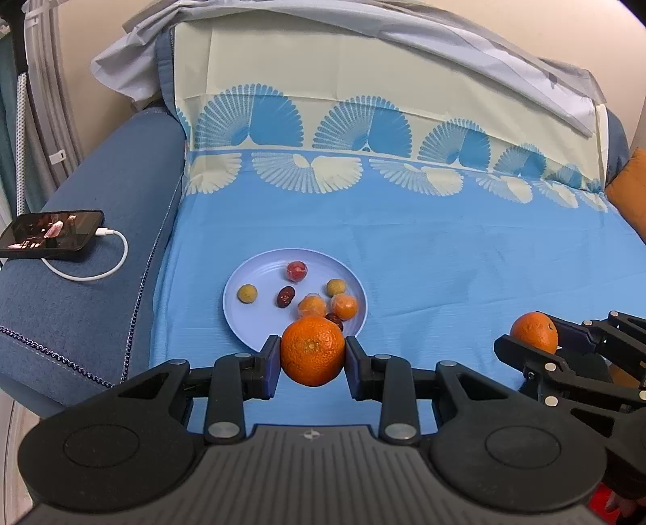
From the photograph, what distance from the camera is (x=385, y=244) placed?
0.544 meters

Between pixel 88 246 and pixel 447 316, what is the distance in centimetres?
49.3

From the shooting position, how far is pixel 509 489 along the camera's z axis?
35 millimetres

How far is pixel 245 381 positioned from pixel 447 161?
88.8 cm

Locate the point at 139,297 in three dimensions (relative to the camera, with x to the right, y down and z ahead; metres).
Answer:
(-0.237, 0.037, 0.357)

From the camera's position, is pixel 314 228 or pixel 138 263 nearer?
pixel 138 263

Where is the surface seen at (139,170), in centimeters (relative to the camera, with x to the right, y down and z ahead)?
(-29.5, -16.8, 42.5)

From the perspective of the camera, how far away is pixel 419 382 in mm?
96

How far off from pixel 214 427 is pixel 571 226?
103.0cm

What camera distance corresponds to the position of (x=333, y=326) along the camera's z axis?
0.143 metres

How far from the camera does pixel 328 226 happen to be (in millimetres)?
566

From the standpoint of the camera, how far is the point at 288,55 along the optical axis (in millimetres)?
573

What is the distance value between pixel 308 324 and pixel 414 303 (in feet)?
1.136

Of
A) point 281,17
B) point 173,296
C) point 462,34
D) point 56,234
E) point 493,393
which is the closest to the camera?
point 493,393

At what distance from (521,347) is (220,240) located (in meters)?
0.479

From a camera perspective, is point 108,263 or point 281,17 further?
point 281,17

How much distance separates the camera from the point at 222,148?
25.90 inches

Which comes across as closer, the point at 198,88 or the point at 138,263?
the point at 138,263

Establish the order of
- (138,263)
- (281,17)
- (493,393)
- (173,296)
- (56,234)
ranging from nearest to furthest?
(493,393), (56,234), (138,263), (173,296), (281,17)

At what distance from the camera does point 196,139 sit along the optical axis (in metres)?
0.626

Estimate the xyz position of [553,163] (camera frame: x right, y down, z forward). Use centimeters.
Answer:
(89.6, -39.6, 80.3)

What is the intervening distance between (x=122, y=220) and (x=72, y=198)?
96 mm

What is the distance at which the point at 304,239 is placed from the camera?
0.537 metres
